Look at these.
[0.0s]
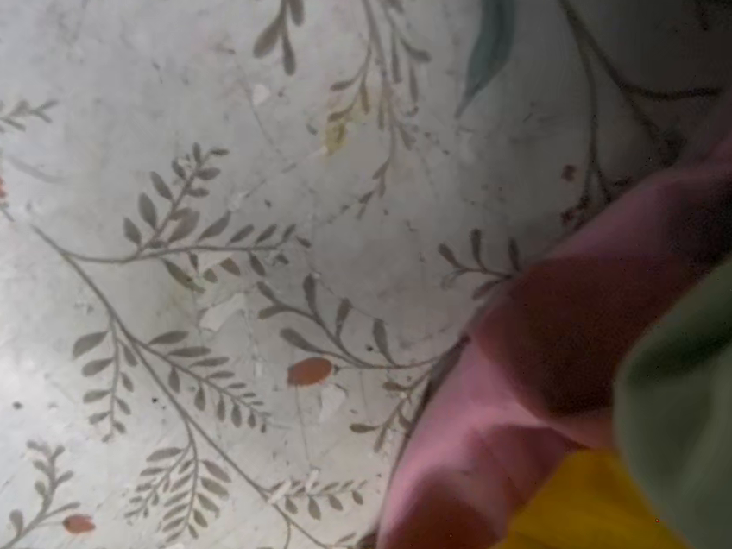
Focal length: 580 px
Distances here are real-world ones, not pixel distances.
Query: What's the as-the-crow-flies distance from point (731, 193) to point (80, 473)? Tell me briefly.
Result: approx 15 cm
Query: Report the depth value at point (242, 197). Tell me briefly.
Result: Its depth is about 11 cm.
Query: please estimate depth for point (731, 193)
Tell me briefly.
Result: It's 13 cm away.
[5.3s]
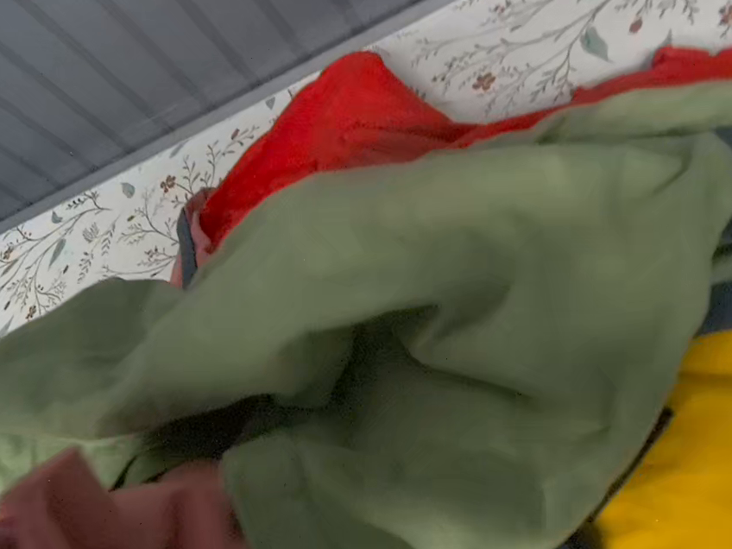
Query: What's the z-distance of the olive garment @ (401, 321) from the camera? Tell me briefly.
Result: Roughly 18 cm.
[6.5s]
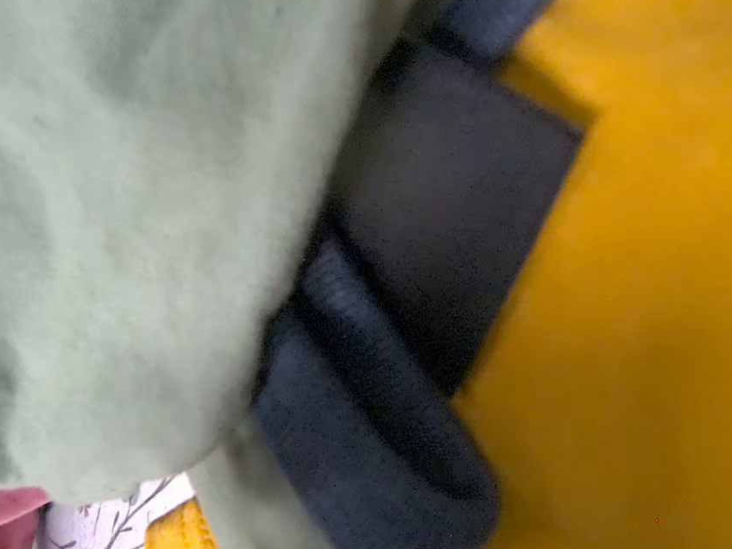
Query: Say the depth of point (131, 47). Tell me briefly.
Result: Looks like 8 cm.
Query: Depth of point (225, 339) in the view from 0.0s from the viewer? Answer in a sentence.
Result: The camera is 12 cm from point (225, 339) in the view from 0.0s.
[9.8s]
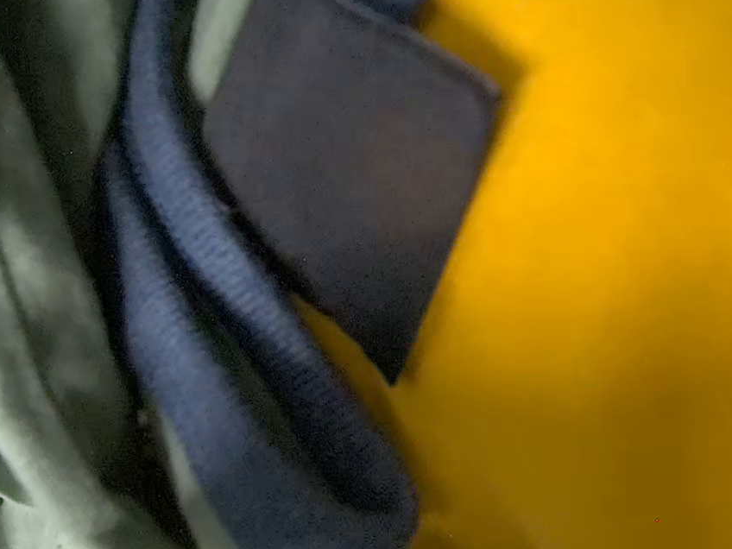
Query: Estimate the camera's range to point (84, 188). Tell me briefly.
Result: Estimated at 9 cm.
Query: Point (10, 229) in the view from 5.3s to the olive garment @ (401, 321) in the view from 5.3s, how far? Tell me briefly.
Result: roughly 62 cm
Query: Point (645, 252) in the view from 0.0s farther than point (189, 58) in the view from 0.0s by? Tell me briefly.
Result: About 4 cm.
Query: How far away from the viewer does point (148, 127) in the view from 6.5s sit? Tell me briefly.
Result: Maybe 9 cm.
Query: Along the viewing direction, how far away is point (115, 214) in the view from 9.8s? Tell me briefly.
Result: 9 cm or so.
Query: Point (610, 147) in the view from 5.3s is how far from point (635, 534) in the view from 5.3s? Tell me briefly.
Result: I get 11 cm.
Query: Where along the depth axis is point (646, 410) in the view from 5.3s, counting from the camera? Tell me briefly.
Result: Somewhere near 16 cm.
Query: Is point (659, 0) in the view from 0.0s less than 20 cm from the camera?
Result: yes
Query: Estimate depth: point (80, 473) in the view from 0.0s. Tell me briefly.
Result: Maybe 12 cm.
